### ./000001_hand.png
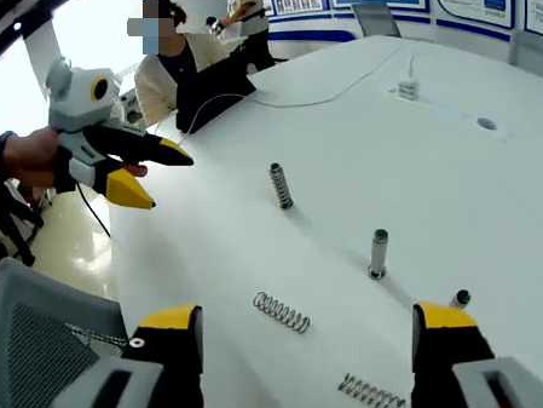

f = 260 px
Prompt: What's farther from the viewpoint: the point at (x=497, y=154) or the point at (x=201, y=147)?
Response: the point at (x=201, y=147)

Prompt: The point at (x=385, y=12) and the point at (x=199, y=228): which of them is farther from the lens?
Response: the point at (x=385, y=12)

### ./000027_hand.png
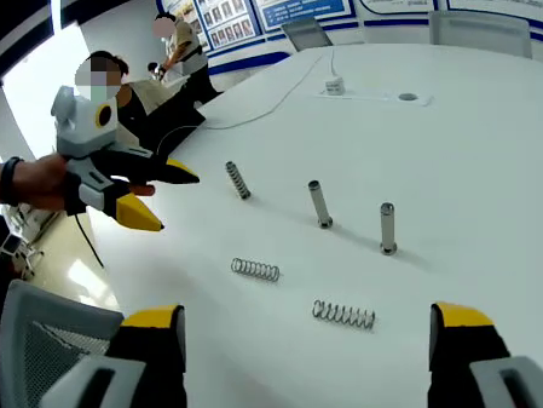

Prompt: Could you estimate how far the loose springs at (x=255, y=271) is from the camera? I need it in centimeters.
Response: about 25.1 cm

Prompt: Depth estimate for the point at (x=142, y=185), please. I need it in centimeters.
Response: about 29.0 cm

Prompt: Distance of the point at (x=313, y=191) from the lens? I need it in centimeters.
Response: about 23.5 cm

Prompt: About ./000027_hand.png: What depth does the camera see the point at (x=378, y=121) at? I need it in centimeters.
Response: about 38.7 cm

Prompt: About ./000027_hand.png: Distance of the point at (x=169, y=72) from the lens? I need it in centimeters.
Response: about 221.0 cm

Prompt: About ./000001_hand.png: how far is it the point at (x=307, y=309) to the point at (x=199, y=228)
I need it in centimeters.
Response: about 16.8 cm

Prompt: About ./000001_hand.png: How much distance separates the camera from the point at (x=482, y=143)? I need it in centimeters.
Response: about 27.4 cm

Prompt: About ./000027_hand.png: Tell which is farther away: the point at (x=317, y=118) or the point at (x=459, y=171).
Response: the point at (x=317, y=118)

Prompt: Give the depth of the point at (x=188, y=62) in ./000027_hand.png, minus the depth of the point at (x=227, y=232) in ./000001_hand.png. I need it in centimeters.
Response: 182.1 cm

